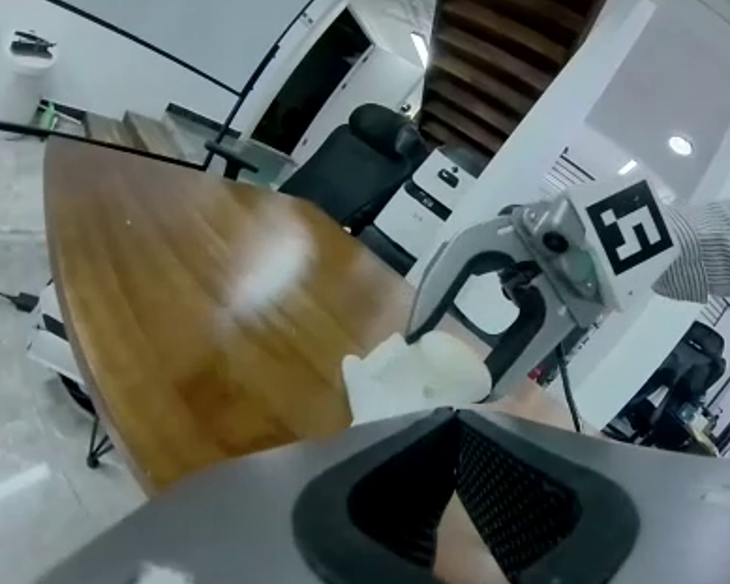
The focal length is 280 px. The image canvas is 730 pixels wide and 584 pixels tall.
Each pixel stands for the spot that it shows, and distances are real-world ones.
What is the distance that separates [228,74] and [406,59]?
2.204 metres

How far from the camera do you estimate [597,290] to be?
0.523 feet

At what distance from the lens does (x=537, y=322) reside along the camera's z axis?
185 millimetres

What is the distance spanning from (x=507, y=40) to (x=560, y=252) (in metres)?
2.579

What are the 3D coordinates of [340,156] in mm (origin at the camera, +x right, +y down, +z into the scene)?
(-118, -546, 1115)

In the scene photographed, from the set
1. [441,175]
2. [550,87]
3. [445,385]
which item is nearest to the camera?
[445,385]

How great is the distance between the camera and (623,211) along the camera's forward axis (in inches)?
5.18

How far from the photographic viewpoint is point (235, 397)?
20.2 centimetres

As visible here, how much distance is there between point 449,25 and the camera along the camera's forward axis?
1.868m

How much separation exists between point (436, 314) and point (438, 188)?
74.54 inches

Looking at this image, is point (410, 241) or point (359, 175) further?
point (410, 241)

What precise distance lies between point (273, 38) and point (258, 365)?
3.477 meters

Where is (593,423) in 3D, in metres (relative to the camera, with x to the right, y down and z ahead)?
(0.847, 0.544, 0.813)

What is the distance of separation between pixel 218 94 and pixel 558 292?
134.94 inches

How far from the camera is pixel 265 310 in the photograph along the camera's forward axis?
0.302 metres

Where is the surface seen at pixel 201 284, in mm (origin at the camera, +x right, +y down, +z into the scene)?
(-160, -6, 276)

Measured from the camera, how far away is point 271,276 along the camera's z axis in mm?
360

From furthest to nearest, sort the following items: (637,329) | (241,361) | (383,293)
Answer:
(637,329) → (383,293) → (241,361)

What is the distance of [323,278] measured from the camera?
1.433 ft

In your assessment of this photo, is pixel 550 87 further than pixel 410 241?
No

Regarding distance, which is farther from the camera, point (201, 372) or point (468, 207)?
point (468, 207)

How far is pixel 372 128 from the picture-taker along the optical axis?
3.433 feet
